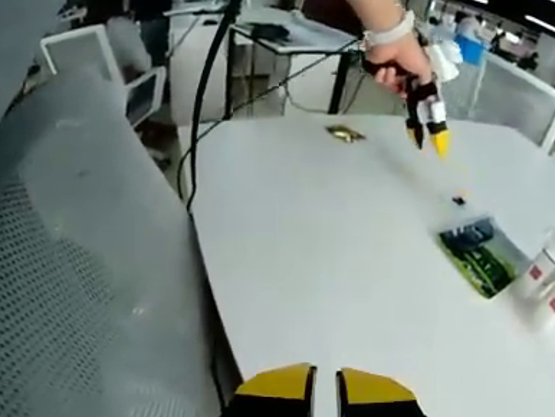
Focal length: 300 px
Seen from the camera, the point at (375, 105) lies at a depth of 2.776 meters.
The green-and-black packet at (479, 253) sits 0.340 meters from the camera.
The estimated depth of the point at (514, 17) from the camera is 3.237 meters.
Looking at the point at (143, 51) and the point at (289, 214), what sits nearer the lens is the point at (289, 214).
The point at (250, 122) is more remote from the camera than the point at (371, 33) by 0.194 meters.
